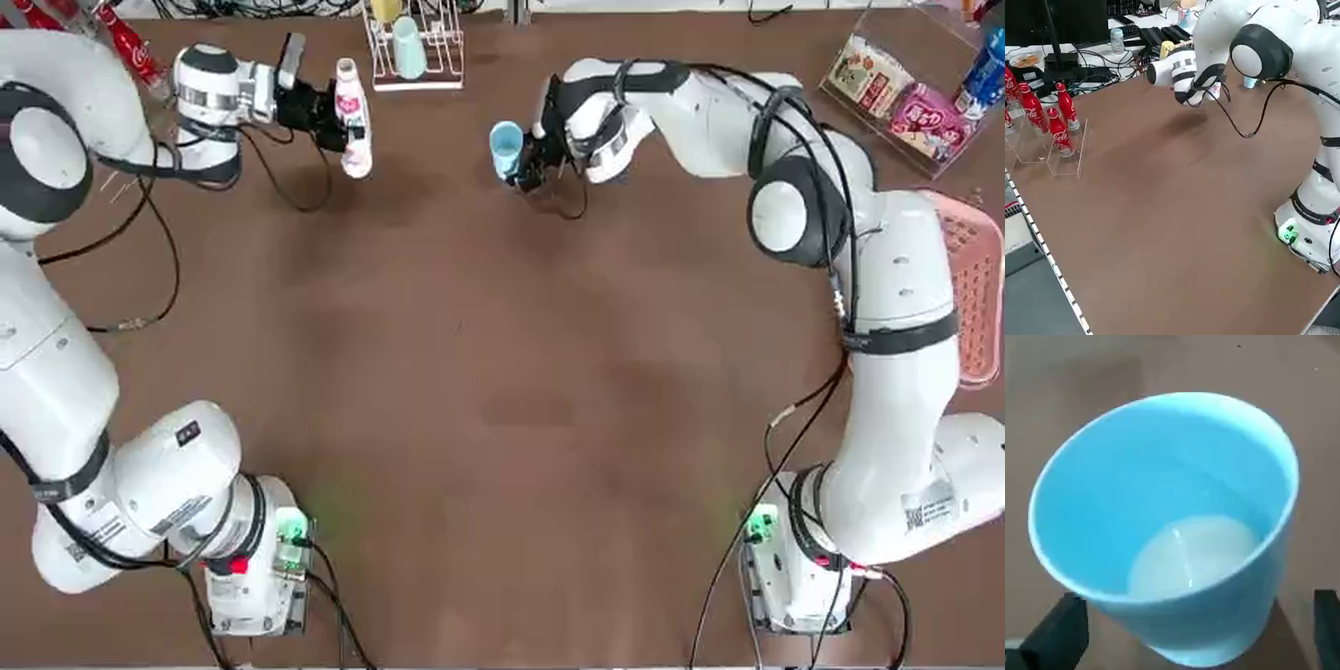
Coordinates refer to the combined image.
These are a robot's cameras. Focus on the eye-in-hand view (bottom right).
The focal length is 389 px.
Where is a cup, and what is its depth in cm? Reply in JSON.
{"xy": [1174, 506], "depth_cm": 16.4}
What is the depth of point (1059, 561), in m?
0.105
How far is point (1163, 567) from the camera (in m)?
0.157
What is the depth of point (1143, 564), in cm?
15.8
